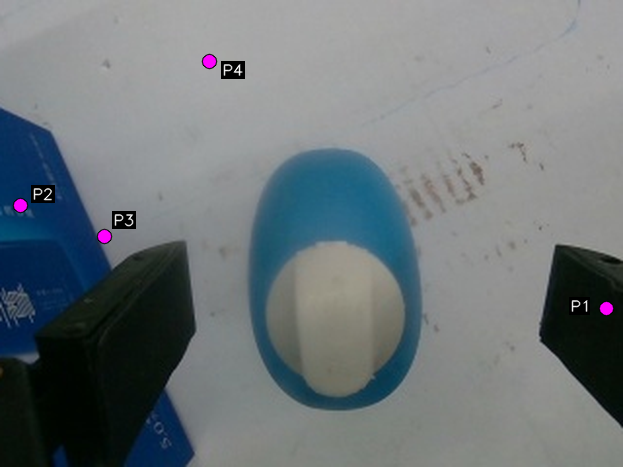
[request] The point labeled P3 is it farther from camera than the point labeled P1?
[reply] Yes
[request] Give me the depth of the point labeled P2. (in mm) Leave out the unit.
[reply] 230
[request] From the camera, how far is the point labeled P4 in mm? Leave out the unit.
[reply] 295
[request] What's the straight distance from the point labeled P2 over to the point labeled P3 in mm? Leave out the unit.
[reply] 69
